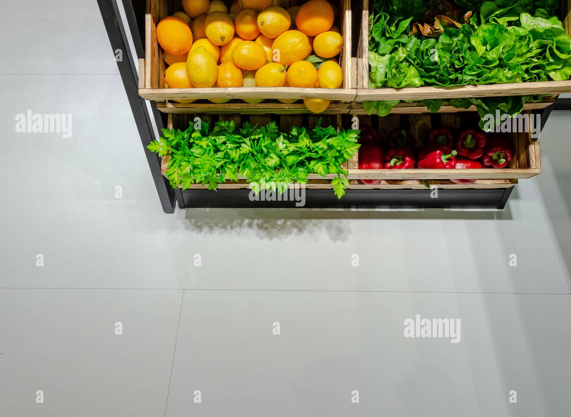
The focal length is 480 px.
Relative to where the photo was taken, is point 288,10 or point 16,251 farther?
point 16,251

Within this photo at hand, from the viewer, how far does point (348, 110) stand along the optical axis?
2227 mm

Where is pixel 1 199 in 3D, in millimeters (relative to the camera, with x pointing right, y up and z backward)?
(-1707, 55, -2868)

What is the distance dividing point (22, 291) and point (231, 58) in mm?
1633

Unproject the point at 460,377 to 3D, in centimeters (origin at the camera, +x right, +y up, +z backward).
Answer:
(80, -78, -222)

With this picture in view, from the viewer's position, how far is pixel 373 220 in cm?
276

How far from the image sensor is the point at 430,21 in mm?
2091

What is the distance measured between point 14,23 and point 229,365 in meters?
3.35

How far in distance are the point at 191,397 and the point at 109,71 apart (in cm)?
244

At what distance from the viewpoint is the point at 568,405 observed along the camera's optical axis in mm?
2140

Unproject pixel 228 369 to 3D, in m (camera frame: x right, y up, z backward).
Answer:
(-0.27, -0.76, -2.24)

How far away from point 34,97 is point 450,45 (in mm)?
2789

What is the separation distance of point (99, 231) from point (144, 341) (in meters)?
0.76

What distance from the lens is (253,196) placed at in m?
2.74

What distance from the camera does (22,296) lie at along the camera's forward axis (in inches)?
97.7

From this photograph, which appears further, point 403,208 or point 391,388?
point 403,208

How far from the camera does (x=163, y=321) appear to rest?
7.88 feet

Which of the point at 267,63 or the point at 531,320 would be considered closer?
the point at 267,63

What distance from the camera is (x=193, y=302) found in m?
2.46

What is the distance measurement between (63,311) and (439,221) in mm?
2081

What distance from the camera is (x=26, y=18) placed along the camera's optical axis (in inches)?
154
